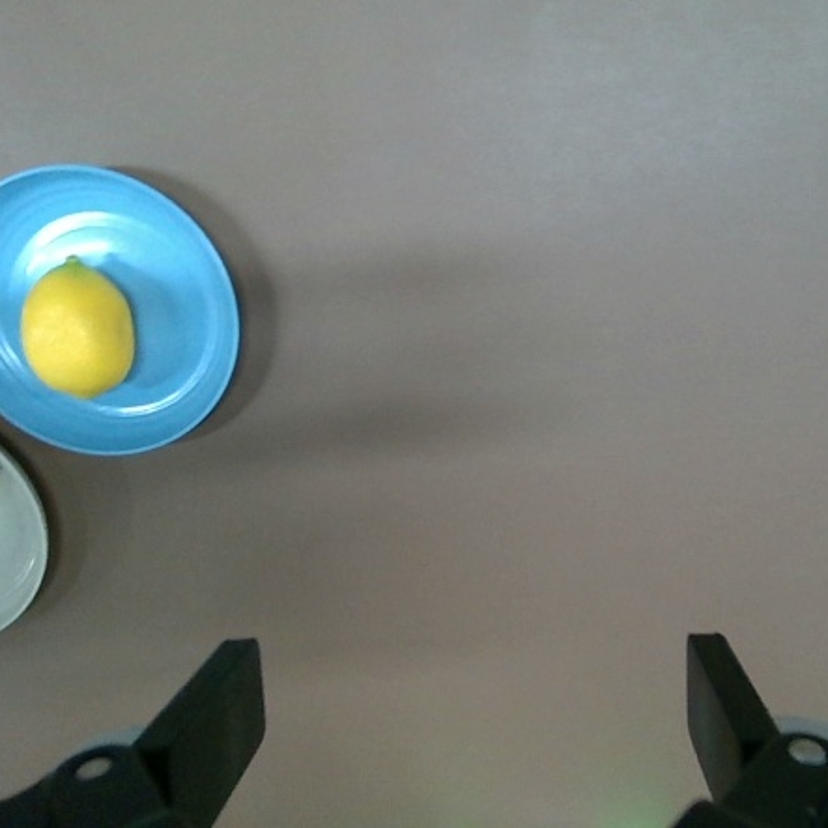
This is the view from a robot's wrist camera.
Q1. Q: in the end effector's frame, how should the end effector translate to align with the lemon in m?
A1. Move 0.266 meters left and 0.066 meters up to align with the lemon.

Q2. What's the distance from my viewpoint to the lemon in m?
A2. The camera is 0.450 meters from the lemon.

